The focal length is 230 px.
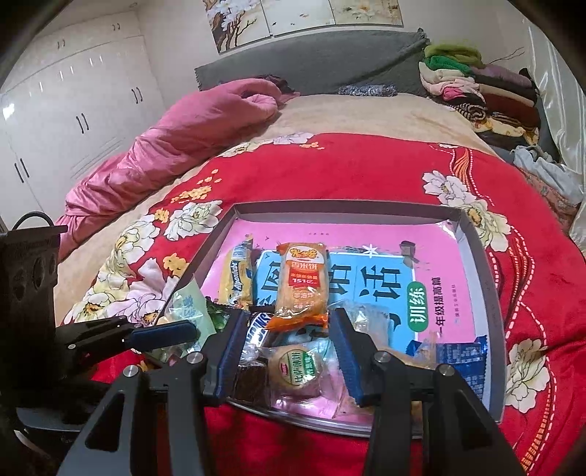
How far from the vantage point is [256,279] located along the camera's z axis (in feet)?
0.783

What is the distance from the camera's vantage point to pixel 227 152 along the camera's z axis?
58.5cm

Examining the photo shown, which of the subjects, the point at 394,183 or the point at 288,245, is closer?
the point at 288,245

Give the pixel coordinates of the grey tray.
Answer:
(488,279)

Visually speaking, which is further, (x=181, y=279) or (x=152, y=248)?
(x=152, y=248)

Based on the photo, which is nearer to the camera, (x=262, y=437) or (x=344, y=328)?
(x=344, y=328)

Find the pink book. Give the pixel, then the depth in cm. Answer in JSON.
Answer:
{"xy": [421, 238], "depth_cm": 21.9}

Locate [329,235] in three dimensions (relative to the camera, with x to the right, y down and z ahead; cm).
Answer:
(4.4, -2.4, 25.7)

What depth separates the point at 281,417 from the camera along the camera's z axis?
0.384 feet

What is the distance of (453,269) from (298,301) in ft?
0.523

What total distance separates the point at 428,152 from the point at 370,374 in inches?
19.43

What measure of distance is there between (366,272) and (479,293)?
11.9 centimetres

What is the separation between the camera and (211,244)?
0.266 metres

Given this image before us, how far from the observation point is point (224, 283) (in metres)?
0.206

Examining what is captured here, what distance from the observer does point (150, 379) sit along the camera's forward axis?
6.4 centimetres

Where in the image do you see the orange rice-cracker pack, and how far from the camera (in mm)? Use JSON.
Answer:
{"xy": [302, 285], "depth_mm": 180}

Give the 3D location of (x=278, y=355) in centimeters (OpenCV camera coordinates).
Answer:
(-0.9, 6.9, 14.5)

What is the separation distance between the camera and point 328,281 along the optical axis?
18.6cm

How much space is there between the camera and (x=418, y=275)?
0.193 metres

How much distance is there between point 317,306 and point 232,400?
9.4 cm
